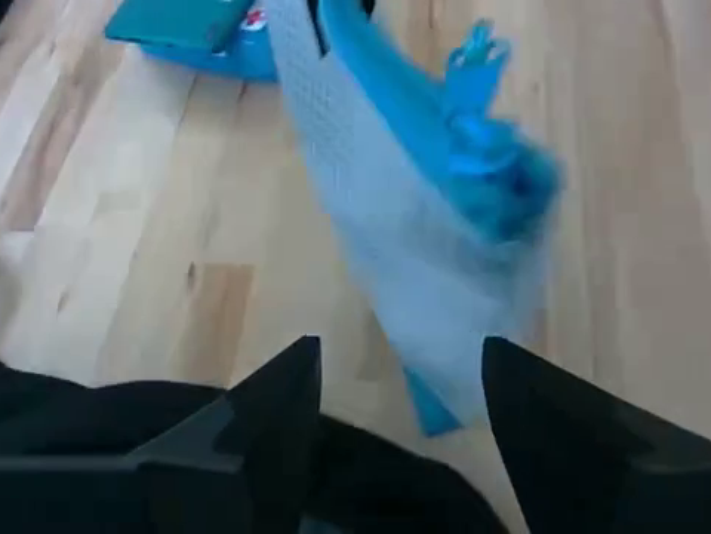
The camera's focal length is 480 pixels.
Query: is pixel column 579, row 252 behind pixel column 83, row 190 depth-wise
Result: No
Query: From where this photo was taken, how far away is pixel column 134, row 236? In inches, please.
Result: 13.9 inches
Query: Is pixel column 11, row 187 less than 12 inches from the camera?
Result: No
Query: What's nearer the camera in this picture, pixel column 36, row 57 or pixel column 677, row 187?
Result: Pixel column 677, row 187
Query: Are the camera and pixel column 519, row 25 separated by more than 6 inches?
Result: Yes
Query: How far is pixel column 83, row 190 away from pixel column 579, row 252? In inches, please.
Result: 14.5 inches
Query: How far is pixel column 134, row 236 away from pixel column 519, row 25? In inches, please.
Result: 13.5 inches
